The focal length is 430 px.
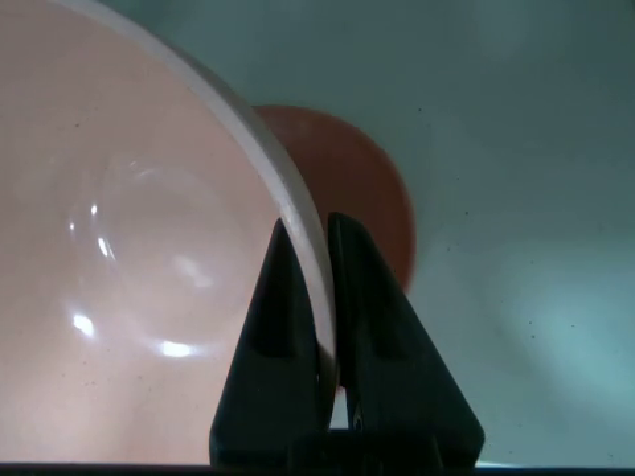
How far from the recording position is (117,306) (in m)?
0.169

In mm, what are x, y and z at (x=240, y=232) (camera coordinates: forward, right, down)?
(149, -27, -2)

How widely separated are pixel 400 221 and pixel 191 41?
0.798ft

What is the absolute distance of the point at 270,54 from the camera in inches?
12.14

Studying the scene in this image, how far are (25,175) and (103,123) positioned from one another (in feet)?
0.130

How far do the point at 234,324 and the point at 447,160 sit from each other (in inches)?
5.43

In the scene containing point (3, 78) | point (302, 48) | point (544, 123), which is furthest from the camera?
point (302, 48)

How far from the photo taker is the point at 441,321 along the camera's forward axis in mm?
180

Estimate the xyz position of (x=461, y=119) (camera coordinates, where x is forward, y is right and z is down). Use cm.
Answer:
(23.8, 7.7, -6.4)

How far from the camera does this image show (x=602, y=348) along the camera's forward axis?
0.537 ft

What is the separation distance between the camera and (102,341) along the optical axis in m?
0.167

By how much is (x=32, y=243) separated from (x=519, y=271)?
0.648 ft

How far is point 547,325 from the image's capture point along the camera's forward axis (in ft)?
0.563

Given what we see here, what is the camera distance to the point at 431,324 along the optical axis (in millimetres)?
180

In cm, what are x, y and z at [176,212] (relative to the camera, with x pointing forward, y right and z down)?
(15.7, -5.2, -1.0)

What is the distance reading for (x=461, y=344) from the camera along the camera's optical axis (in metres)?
0.174

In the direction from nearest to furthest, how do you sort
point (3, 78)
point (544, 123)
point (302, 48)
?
point (3, 78) < point (544, 123) < point (302, 48)

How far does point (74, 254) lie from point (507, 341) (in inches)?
6.85

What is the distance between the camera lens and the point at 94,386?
0.160 m

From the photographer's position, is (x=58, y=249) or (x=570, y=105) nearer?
(x=58, y=249)

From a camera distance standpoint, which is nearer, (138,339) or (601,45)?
(138,339)

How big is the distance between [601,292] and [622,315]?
11 millimetres
